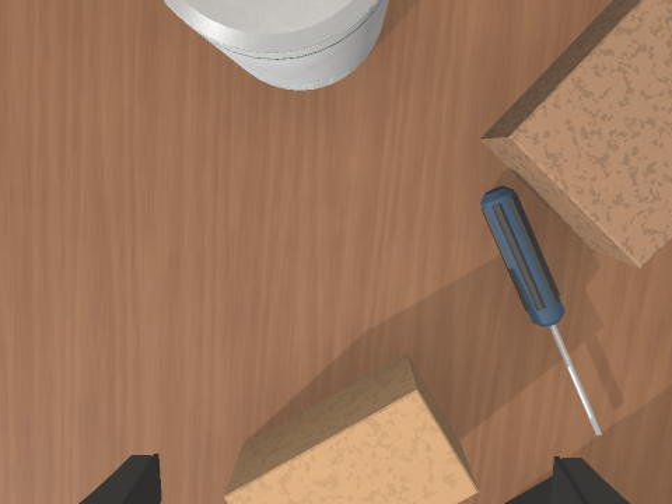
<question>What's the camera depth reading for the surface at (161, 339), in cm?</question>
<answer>28.8 centimetres.</answer>
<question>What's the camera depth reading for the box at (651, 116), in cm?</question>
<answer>21.6 centimetres.</answer>
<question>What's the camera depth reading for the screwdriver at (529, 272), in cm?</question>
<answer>26.3 centimetres.</answer>
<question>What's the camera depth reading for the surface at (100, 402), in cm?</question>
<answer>29.4 centimetres.</answer>
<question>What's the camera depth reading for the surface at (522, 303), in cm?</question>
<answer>27.2 centimetres.</answer>
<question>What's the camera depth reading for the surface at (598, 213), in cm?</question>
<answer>22.3 centimetres.</answer>
